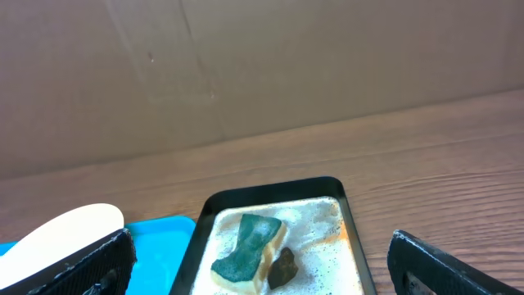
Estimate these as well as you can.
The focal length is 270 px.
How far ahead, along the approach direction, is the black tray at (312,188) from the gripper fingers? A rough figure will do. Looks like 24 cm.
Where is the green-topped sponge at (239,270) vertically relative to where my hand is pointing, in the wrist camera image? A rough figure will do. Estimate: 15 cm down.
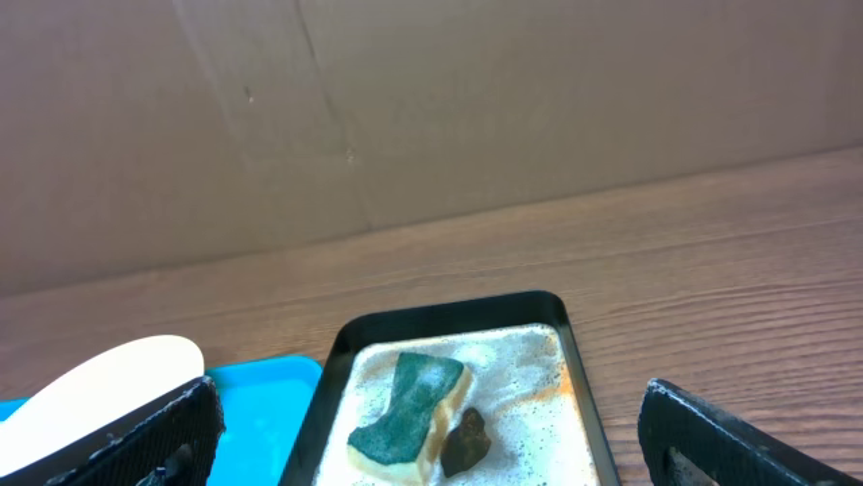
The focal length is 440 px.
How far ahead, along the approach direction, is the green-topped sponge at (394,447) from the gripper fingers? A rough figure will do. Looks like 12 cm.
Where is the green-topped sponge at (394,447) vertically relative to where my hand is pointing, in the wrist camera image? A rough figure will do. Estimate: 15 cm down.
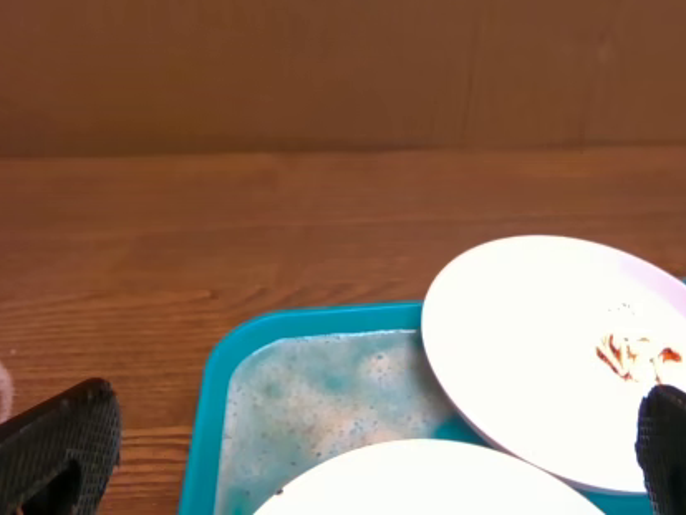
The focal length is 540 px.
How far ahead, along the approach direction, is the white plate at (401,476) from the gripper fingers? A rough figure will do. Looks like 8 cm.
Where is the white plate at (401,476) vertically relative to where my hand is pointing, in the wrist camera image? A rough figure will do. Estimate: 11 cm down.
